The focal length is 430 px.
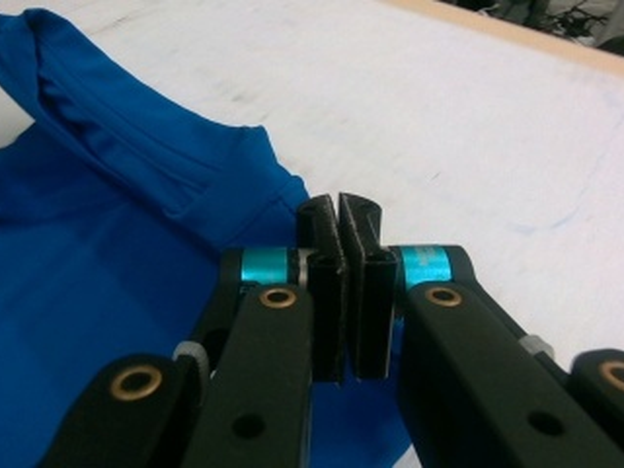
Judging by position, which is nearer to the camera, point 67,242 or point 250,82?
point 67,242

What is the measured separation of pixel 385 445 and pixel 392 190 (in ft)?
0.480

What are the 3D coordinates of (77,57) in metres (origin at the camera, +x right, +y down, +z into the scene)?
(-0.096, -0.072, 0.168)

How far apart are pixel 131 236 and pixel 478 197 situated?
0.654 feet

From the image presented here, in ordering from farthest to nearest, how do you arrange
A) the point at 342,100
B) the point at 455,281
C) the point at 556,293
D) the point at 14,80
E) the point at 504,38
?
1. the point at 504,38
2. the point at 342,100
3. the point at 556,293
4. the point at 14,80
5. the point at 455,281

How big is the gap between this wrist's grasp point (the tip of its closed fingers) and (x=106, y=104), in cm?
11.0

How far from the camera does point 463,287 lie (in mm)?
76

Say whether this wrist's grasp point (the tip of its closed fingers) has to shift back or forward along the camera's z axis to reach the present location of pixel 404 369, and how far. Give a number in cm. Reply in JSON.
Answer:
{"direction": "back", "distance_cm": 3.6}

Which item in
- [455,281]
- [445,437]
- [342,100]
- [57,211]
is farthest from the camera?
[342,100]

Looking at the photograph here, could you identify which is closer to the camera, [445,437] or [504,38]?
[445,437]

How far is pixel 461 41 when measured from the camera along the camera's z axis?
371mm

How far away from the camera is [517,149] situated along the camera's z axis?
0.283 meters

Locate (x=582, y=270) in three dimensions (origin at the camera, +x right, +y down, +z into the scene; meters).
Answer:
(0.139, 0.019, 0.224)

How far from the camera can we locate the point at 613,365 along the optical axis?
0.197 ft

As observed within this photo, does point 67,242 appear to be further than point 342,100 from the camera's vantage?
No

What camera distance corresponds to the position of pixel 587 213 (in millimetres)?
248

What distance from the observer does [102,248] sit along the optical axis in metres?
0.222

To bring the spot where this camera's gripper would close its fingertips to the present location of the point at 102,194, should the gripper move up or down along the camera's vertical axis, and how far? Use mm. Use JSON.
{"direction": "up", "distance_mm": 30}

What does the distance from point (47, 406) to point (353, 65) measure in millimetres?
308

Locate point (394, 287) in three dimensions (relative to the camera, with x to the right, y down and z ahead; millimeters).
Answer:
(16, 11, 85)

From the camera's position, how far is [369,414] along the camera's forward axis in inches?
6.40

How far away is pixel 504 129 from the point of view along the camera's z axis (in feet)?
0.969

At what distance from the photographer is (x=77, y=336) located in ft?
0.627

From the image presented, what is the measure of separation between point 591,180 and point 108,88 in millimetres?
272

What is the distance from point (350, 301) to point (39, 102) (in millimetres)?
166

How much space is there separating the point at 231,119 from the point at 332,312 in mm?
241

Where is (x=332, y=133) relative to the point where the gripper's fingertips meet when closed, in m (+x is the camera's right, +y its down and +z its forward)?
(0.010, -0.075, 0.177)
